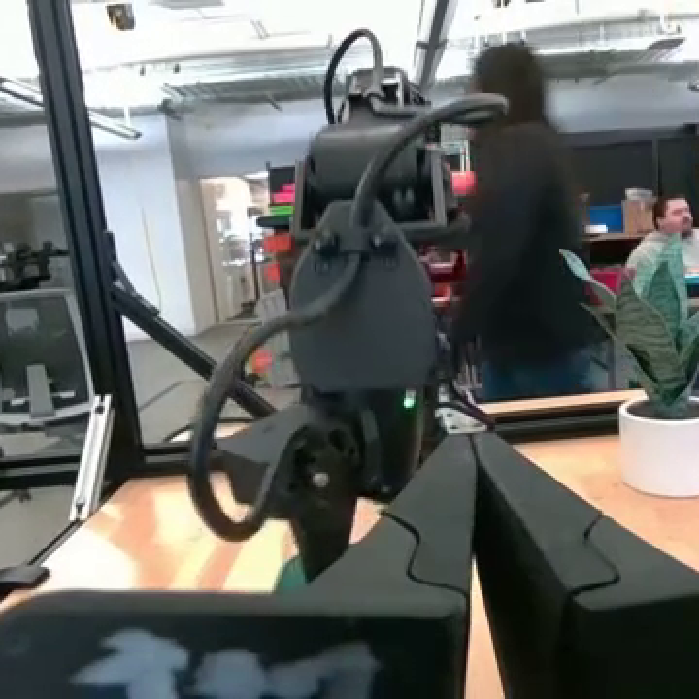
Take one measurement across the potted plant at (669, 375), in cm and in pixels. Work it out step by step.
Real size ≈ 22.1 cm
Endpoints: (656, 259), (684, 496)
Apparent size = √((684 − 656)² + (496 − 259)²) = 239 px
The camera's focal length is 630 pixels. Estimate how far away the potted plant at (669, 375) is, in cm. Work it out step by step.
Distance = focal length × real size ÷ apparent size = 630 × 22.1 ÷ 239 = 58.3 cm
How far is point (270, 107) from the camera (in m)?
4.805
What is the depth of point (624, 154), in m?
4.189
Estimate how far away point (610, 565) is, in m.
0.062
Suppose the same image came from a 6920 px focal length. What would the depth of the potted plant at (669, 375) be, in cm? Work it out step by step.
Distance = focal length × real size ÷ apparent size = 6920 × 22.1 ÷ 239 = 639.9 cm
